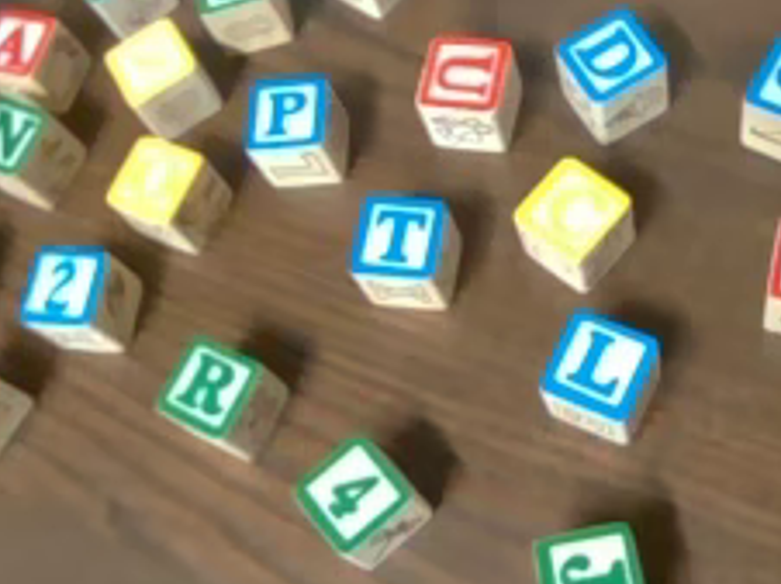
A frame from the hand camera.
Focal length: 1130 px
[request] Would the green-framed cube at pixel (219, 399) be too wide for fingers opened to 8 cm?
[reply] no
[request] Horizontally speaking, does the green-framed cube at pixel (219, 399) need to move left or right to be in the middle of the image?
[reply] right
